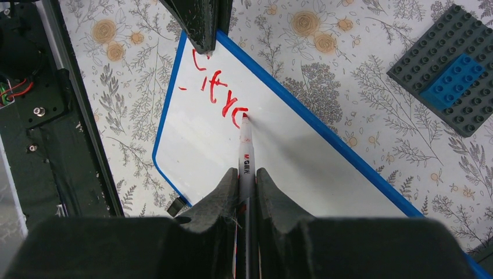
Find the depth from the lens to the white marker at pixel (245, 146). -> Approximately 0.158 m.
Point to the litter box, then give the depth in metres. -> No litter box in view, so I can't say.
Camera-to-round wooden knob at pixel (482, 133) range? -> I don't see any round wooden knob in this image.
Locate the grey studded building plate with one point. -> (431, 55)
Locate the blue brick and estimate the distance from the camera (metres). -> (450, 87), 0.298 m
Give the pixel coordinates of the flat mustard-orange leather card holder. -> I can't tell, because I don't see any flat mustard-orange leather card holder.
